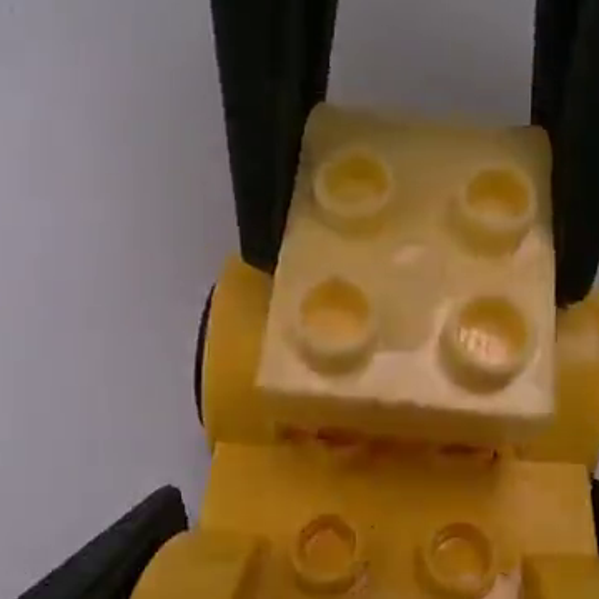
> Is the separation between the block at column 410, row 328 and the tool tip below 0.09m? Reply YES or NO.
YES
